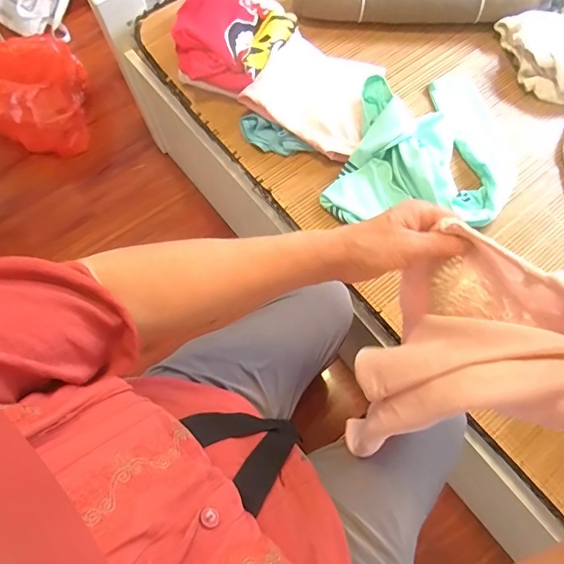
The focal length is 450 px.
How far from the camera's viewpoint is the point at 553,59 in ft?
2.734

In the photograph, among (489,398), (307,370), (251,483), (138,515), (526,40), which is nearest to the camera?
(138,515)

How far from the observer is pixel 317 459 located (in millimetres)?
572

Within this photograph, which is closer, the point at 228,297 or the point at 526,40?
the point at 228,297

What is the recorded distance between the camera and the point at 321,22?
0.930 metres

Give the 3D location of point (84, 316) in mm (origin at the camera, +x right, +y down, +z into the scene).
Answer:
(-144, 25, 337)

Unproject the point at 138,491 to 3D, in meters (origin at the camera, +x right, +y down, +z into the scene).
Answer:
(-0.084, 0.124, 0.269)

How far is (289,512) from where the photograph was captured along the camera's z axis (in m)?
0.388

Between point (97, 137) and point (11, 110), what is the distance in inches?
9.16

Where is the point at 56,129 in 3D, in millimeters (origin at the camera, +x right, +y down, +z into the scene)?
(-623, -422, 1297)

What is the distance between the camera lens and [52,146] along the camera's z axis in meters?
1.332

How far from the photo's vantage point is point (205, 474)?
1.025 ft

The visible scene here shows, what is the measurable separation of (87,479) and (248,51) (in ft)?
2.553

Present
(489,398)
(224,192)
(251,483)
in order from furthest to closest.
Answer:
(224,192) → (251,483) → (489,398)

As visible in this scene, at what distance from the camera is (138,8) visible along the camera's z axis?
0.973m

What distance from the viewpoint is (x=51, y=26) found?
4.965 ft

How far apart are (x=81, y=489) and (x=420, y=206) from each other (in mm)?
327

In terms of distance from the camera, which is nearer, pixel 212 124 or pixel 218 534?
pixel 218 534

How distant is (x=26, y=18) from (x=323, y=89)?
4.115 ft

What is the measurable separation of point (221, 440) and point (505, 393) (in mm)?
241

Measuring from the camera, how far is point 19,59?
123.0 cm

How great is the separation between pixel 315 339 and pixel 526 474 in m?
0.368

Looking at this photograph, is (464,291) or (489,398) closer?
(489,398)
